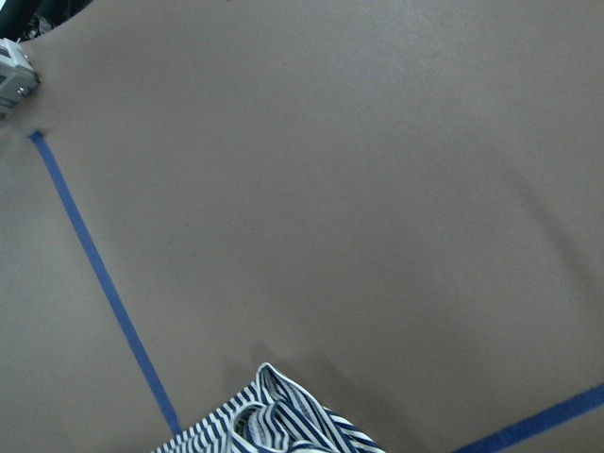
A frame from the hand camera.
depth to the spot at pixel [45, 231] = 34.2 cm.
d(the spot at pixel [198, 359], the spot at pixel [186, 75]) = 19.8 cm.
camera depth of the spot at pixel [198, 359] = 29.6 cm.
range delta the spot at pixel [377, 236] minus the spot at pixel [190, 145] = -4.2 cm.
